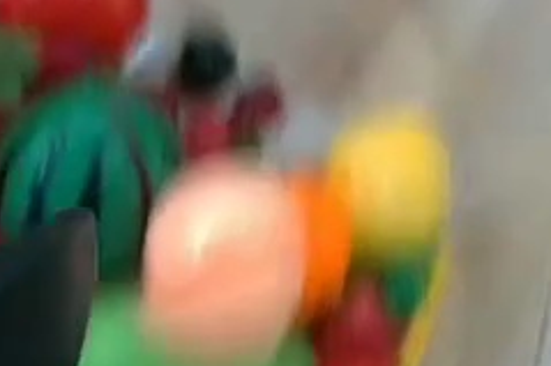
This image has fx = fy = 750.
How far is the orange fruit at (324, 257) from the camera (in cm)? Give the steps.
Physical size ≈ 4.8 cm
Endpoints: (320, 174), (327, 310)
Size in the image = √((327 - 320)² + (310 - 174)²) = 136 px
Distance from the camera = focal length × physical size / size in the image = 750 × 4.8 / 136 = 26.5 cm
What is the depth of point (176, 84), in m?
0.295
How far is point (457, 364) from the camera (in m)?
0.307
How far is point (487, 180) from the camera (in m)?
0.345
